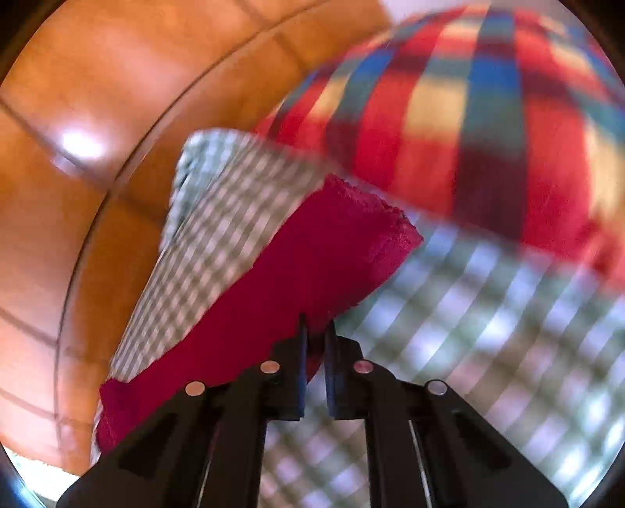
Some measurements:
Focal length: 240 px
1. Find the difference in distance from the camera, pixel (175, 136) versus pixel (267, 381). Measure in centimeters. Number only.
27.2
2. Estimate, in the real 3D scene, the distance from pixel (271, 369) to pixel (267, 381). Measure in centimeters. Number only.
0.5
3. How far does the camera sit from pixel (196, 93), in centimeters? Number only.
32.2
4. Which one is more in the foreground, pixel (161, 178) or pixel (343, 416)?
pixel (343, 416)
